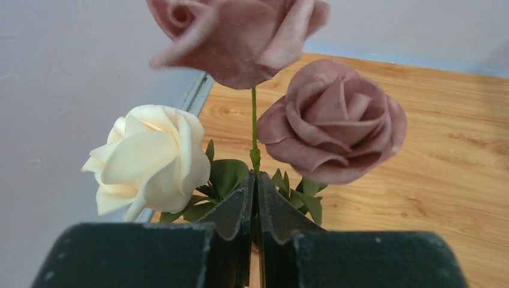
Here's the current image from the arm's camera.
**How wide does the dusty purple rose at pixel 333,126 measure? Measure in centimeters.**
roughly 4.4 centimeters

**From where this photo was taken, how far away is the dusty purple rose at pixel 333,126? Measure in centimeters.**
Roughly 9.1 centimeters from the viewpoint.

